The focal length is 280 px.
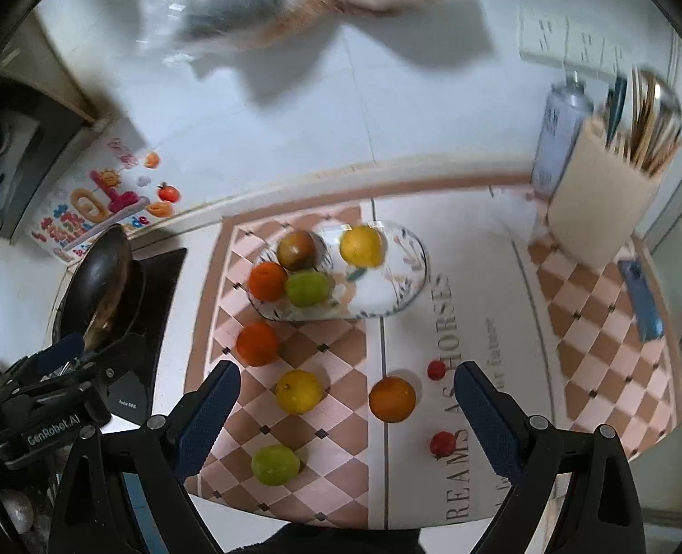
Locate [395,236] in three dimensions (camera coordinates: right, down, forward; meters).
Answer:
(0.084, -0.064, 0.428)

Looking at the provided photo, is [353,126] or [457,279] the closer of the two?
[457,279]

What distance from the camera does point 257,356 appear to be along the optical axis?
0.361 meters

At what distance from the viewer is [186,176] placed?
491mm

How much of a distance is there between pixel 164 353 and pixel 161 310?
10.0cm

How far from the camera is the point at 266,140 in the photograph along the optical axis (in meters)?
0.441

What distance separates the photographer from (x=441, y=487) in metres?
0.252

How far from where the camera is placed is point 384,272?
414mm

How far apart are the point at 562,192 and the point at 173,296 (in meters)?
0.760

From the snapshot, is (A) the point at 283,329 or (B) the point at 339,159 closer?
(A) the point at 283,329

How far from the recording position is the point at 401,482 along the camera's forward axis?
0.268m

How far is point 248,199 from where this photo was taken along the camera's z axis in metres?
0.549

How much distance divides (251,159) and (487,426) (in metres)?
0.531

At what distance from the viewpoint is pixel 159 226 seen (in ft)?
1.979

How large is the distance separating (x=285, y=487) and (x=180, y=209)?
612 millimetres

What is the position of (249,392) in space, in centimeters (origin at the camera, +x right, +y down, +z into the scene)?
(-13.7, 17.2, 37.7)

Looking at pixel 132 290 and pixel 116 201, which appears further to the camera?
pixel 116 201
